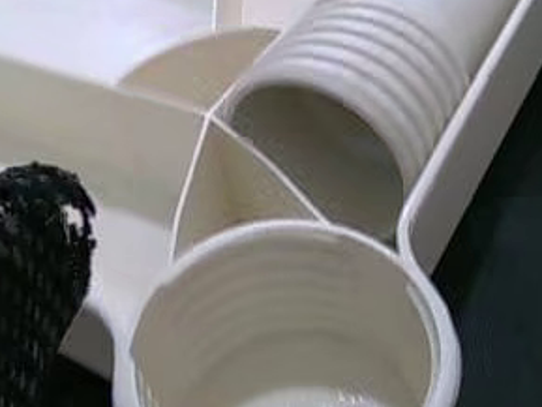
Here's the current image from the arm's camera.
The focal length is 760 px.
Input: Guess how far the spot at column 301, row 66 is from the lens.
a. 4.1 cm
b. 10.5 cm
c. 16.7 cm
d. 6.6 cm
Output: c
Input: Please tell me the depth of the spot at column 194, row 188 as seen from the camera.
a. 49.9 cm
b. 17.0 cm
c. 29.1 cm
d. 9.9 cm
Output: b
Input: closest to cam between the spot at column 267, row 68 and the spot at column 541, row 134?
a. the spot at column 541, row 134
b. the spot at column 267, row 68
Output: b
